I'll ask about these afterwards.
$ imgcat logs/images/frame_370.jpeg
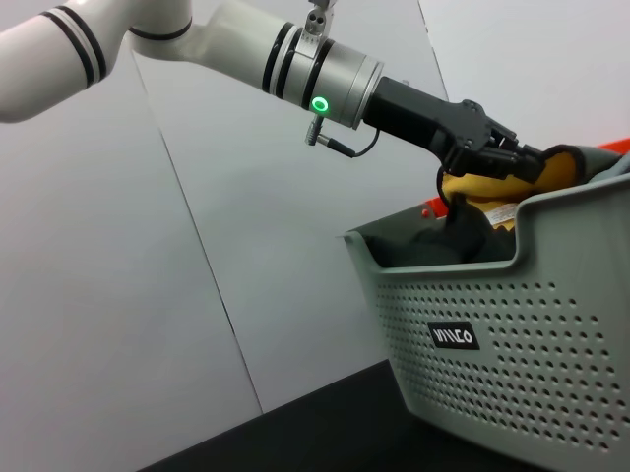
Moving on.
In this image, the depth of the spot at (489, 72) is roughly 76.4 cm.
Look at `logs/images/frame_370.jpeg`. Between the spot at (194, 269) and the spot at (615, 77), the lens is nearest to the spot at (615, 77).
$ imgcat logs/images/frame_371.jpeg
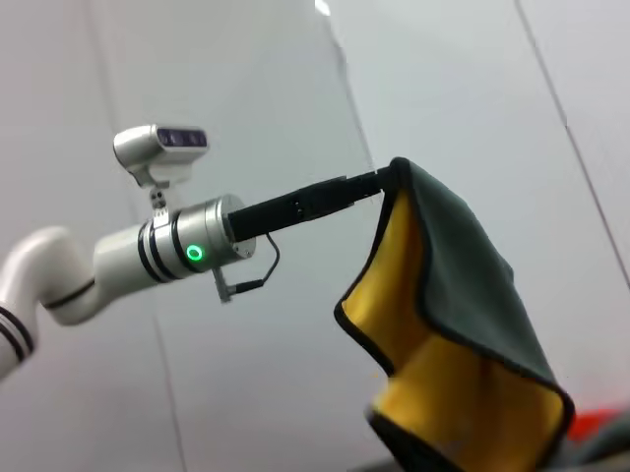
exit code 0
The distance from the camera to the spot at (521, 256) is 74.3 cm.
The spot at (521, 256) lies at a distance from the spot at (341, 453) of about 36.9 cm.
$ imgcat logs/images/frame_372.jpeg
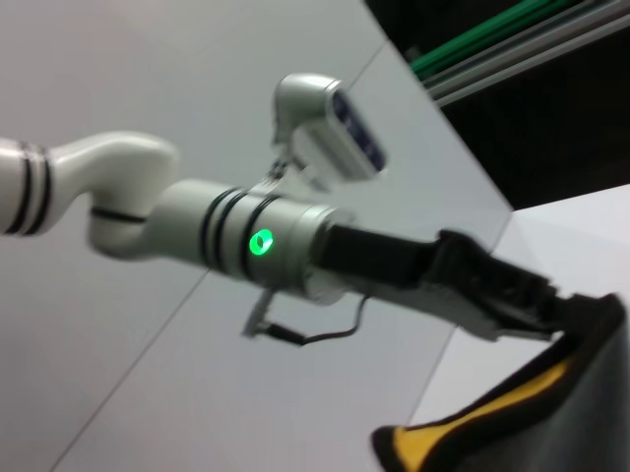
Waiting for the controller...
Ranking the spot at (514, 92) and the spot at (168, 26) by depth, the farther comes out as the spot at (514, 92).
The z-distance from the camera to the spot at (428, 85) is 222.4 cm.
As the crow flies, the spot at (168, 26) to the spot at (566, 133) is 186.8 cm.
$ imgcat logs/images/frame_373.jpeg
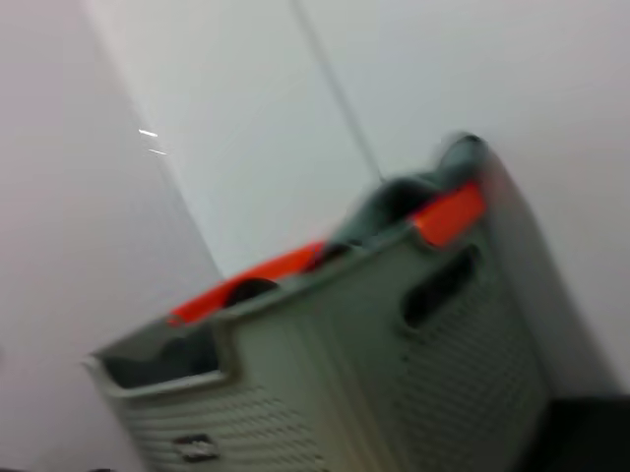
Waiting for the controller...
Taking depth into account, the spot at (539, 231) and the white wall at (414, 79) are 17.7 cm apart.
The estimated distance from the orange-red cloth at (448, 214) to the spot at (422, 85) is 15.3 cm.
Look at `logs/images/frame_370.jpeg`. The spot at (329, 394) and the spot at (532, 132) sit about 40.3 cm from each other.
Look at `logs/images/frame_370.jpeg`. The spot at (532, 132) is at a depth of 72.8 cm.
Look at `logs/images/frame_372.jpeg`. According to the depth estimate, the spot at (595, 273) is 82.3 cm from the camera.
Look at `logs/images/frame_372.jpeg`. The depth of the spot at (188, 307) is 71.8 cm.
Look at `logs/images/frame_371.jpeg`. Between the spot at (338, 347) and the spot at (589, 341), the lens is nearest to the spot at (589, 341).
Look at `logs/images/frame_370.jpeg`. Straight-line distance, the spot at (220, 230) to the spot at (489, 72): 39.9 cm.
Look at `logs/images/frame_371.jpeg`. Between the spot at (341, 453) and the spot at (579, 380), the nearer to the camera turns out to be the spot at (579, 380).
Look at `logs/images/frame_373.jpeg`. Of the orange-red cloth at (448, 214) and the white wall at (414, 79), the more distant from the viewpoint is the white wall.
